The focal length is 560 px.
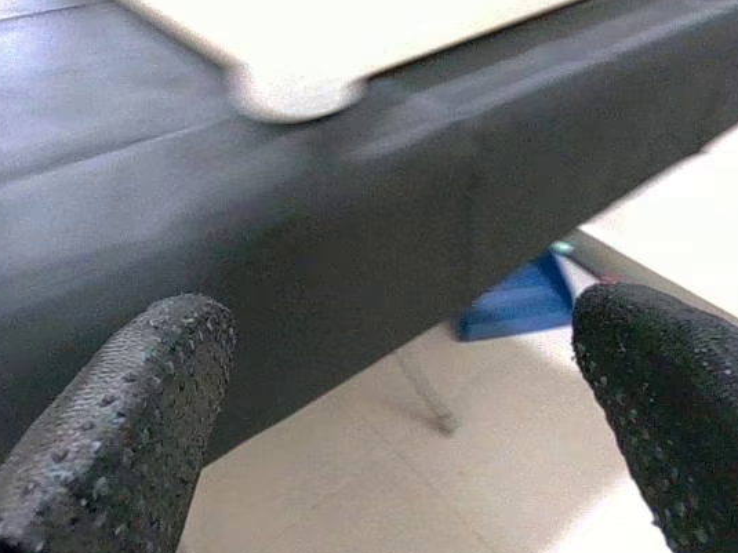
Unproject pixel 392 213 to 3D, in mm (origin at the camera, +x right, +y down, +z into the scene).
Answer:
(10, -28, 247)

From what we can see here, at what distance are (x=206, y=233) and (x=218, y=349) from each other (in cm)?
11.7

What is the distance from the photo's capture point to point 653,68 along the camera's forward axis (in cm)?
32.9

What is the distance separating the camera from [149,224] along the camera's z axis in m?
0.196

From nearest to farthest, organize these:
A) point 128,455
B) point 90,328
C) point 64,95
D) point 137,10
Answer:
point 128,455 → point 90,328 → point 64,95 → point 137,10

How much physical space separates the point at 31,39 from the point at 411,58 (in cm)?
21.8

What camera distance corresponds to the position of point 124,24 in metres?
0.335

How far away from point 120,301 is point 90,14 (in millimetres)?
251

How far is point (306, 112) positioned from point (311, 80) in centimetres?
1.4

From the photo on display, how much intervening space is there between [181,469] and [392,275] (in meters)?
0.196

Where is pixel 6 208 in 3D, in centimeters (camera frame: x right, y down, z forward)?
(-12.8, -2.4, 19.6)

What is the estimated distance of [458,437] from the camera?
36.53 inches

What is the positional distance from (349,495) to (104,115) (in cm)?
73.2

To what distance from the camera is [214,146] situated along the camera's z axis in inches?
8.99

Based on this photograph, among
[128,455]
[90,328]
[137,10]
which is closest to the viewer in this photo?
[128,455]

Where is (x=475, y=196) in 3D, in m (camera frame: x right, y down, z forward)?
(0.052, -0.039, 0.277)

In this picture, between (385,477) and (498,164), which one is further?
(385,477)

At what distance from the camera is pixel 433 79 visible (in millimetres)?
277

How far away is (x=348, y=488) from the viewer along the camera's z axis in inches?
33.90

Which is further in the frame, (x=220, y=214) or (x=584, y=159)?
(x=584, y=159)

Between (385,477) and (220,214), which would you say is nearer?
(220,214)

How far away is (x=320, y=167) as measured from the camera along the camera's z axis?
0.225m

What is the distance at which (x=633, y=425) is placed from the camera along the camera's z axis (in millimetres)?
83
